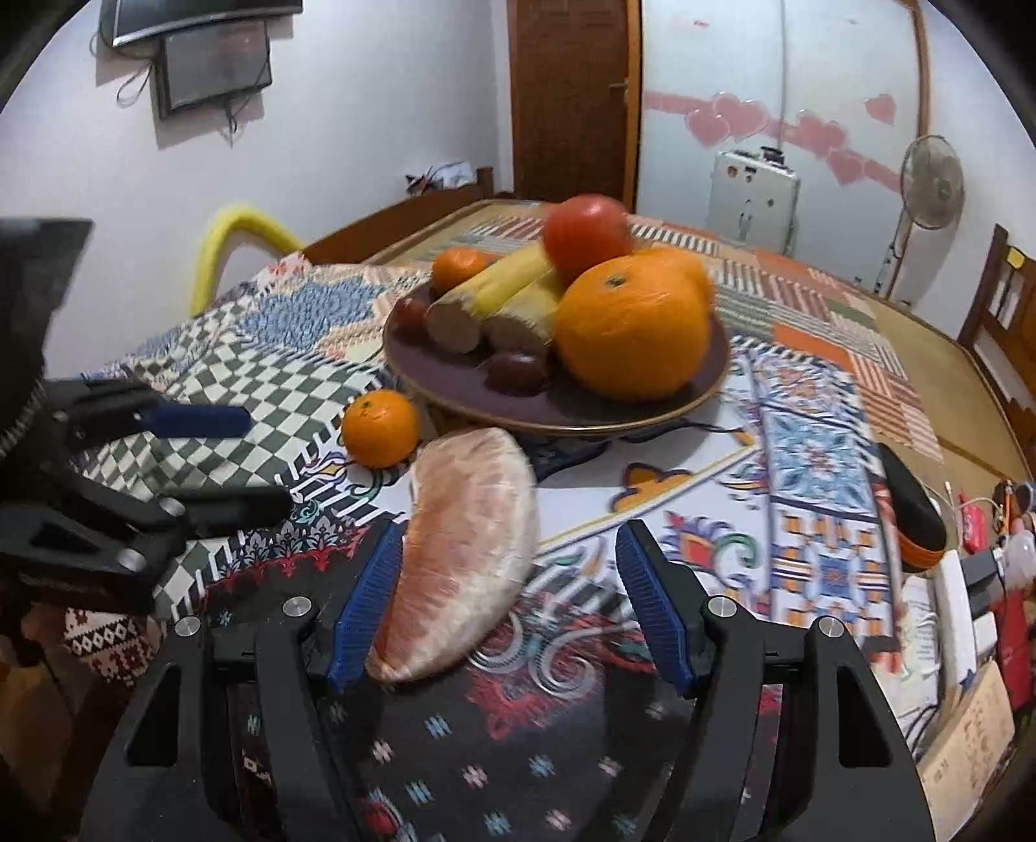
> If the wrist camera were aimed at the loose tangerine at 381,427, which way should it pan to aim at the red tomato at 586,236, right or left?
right
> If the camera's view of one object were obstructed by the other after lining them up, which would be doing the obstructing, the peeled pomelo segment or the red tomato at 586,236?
the peeled pomelo segment
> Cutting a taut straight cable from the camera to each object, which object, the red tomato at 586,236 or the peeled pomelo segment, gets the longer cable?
the red tomato
